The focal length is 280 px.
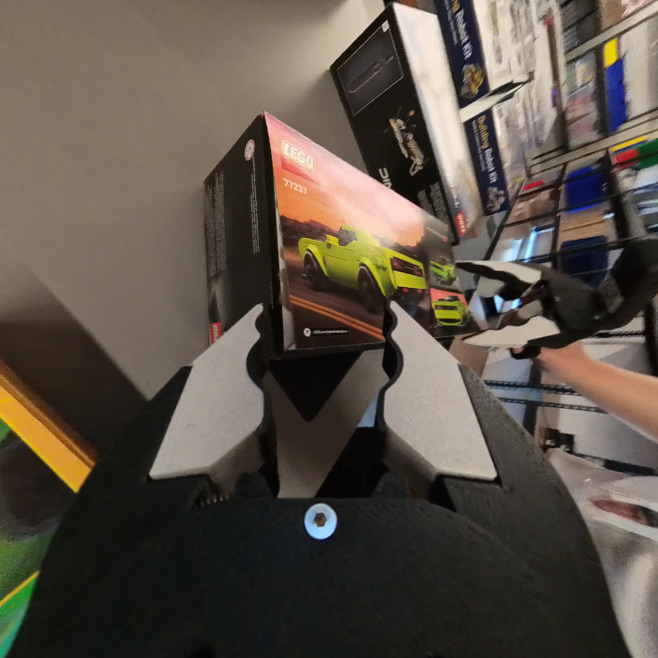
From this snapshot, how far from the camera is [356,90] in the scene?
1.110 ft

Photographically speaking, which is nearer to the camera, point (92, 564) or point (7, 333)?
point (92, 564)

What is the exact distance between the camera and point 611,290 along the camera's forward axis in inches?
11.74

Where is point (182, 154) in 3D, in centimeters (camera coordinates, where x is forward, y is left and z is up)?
(21.3, 11.3, 13.5)

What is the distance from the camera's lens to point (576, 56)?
3949 millimetres

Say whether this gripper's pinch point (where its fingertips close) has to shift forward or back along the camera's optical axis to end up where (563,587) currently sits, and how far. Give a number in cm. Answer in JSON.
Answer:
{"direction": "back", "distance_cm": 10.8}

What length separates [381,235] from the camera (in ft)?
0.72

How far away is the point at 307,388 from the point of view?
286 millimetres

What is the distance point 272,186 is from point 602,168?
5584 mm

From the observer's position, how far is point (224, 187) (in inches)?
7.40

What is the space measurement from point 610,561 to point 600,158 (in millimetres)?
6474

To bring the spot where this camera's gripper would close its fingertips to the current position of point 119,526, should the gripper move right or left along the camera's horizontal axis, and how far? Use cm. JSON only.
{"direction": "left", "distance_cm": 4.0}

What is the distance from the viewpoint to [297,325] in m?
0.14

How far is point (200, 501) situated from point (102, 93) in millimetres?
256

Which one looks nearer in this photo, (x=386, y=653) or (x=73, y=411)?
(x=386, y=653)

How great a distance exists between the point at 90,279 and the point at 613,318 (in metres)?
0.48

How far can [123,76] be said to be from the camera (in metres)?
0.19

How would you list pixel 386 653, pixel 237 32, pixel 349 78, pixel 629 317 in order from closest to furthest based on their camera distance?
pixel 386 653 < pixel 237 32 < pixel 629 317 < pixel 349 78

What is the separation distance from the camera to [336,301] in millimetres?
169

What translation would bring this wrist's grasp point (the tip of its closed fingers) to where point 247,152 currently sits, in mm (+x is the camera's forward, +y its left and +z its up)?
(12, 48, 91)

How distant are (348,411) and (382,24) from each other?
42.3 cm

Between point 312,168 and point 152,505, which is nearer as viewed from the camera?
point 152,505

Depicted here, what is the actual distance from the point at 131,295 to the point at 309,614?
204mm

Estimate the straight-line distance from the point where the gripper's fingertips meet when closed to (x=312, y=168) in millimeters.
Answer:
90

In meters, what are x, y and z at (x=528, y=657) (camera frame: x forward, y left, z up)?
(0.037, -0.027, -0.044)

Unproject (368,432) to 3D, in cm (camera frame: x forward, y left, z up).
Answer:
(40.8, -5.8, -15.3)

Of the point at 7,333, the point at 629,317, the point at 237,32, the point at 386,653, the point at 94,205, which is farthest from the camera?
the point at 629,317
